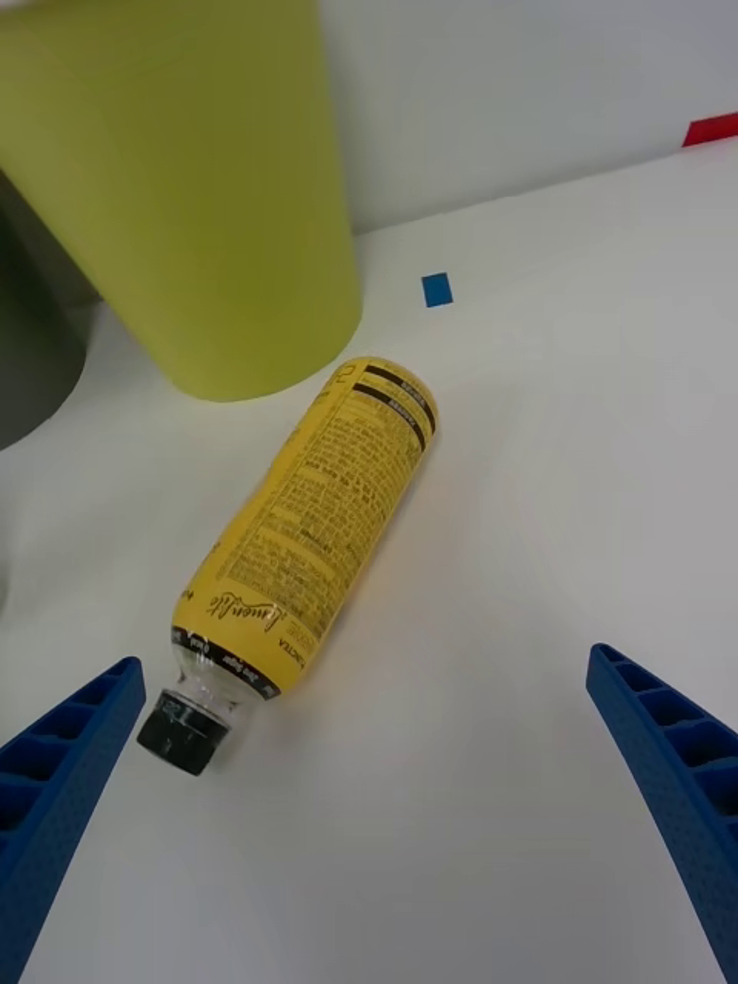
Along its longest axis, how long is the yellow bottle at pixel (272, 589)? A rough figure will do.
Answer: 8 in
